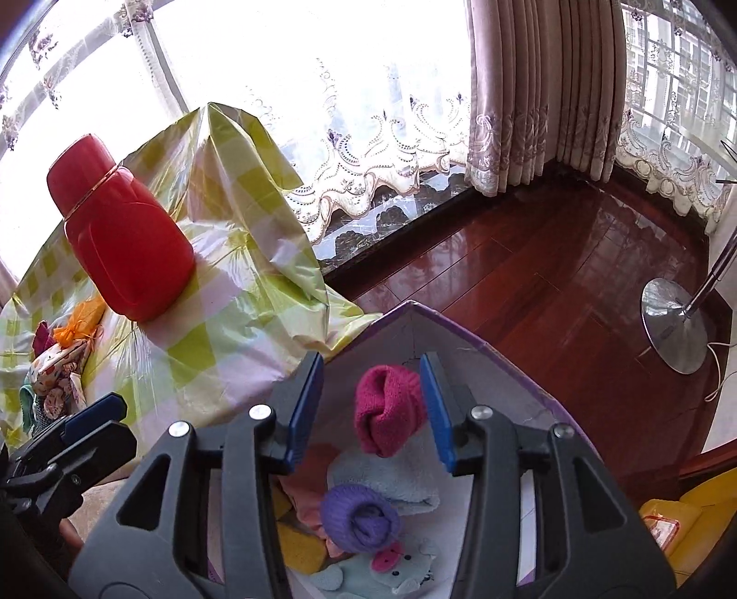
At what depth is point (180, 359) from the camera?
0.22 metres

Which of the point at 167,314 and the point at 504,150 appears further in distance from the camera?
the point at 504,150

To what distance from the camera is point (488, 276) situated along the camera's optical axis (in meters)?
0.95

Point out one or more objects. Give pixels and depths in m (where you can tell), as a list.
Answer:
- pink sock (389, 415)
- bench (221, 341): 0.225 m

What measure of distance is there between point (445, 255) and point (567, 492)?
1046 millimetres

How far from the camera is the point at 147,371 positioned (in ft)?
0.72

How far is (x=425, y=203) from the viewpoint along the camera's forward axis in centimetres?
114.8

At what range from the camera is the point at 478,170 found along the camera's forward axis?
3.388 feet

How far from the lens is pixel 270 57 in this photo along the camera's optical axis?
512 mm

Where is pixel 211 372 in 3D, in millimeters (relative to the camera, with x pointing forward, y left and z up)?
(207, 138, -74)

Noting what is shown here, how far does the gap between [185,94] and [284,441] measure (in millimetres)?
766

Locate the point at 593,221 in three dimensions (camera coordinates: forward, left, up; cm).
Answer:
(103.5, -106.5, 31.3)

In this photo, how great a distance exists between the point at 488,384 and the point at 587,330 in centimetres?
79.2

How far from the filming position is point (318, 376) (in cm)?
10.5

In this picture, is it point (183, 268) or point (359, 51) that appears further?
point (359, 51)

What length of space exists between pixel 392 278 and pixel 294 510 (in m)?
0.86

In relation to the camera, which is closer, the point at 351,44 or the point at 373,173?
the point at 351,44

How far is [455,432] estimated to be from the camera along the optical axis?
0.07 m
